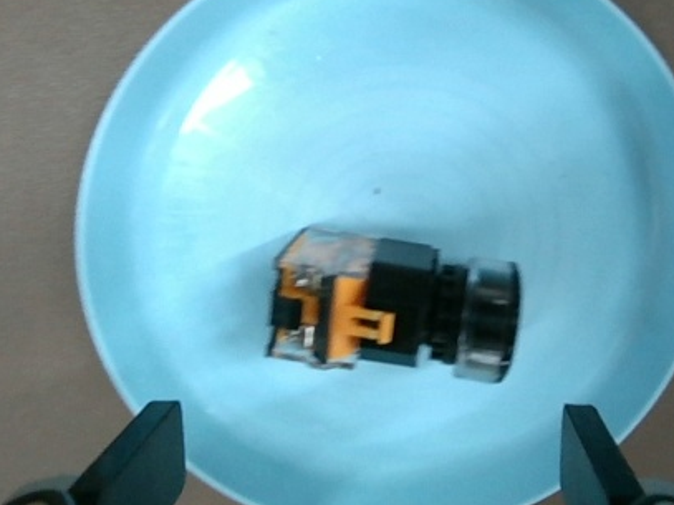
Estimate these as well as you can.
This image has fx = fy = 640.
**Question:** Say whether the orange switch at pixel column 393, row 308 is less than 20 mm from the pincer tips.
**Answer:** no

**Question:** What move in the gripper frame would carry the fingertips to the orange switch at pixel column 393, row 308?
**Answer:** 5 mm to the right / 32 mm up / 11 mm forward

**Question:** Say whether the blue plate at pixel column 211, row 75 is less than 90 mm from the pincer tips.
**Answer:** no

